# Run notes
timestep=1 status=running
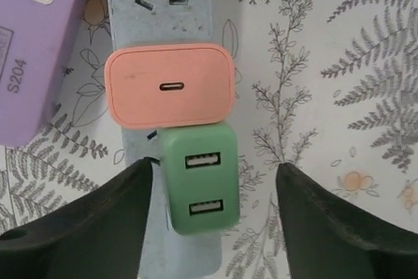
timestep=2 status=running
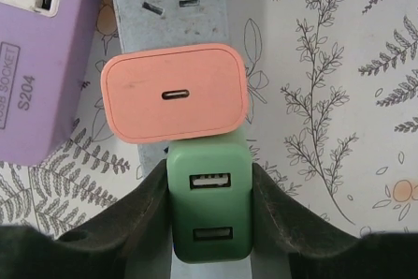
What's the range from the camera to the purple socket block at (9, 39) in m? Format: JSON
{"answer_m": 0.14}
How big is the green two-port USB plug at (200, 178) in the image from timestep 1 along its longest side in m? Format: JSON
{"answer_m": 0.04}
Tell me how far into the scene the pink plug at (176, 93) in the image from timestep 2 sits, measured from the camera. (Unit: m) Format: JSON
{"answer_m": 0.11}
